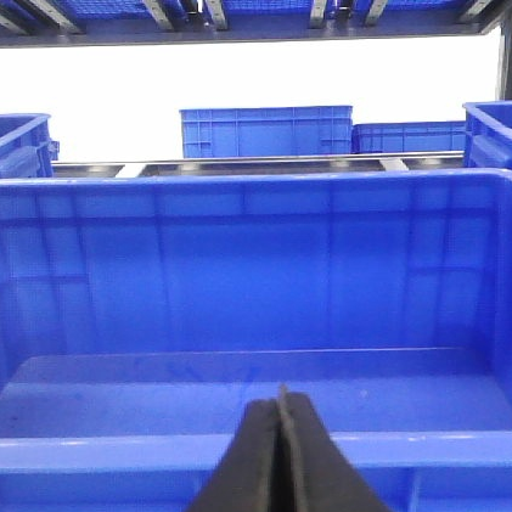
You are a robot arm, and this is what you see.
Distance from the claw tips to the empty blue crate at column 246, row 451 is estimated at 2.7 cm.
